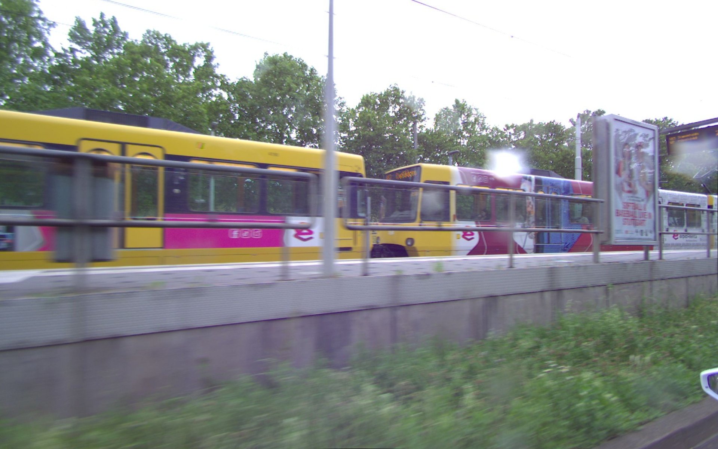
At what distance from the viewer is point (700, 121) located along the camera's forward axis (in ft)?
30.9

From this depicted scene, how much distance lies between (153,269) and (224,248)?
441 centimetres

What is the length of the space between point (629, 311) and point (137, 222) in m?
6.21

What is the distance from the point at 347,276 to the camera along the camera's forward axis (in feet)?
10.6

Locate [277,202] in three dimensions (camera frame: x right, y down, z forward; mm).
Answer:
(-2040, -564, 8918)

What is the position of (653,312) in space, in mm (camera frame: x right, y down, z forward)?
(4342, 1220, 5482)

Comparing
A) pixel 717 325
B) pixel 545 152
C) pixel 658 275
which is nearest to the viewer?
pixel 717 325

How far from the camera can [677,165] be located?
42.3m

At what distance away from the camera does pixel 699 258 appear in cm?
657

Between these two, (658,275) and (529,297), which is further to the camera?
(658,275)

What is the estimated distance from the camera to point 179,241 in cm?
774

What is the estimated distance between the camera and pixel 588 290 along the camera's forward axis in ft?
16.3

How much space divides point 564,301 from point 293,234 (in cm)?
606

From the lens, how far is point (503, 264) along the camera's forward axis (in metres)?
4.65

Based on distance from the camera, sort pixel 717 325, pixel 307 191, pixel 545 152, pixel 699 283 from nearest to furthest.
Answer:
1. pixel 307 191
2. pixel 717 325
3. pixel 699 283
4. pixel 545 152

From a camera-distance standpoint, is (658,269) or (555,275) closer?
(555,275)

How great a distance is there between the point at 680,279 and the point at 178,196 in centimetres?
949

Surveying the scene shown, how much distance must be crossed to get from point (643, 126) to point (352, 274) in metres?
5.59

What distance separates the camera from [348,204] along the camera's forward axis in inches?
131

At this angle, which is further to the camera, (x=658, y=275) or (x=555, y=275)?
(x=658, y=275)

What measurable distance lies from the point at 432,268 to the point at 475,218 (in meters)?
8.69

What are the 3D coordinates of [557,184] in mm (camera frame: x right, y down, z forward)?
(7400, -1556, 13910)

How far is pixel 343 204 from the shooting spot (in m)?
3.31
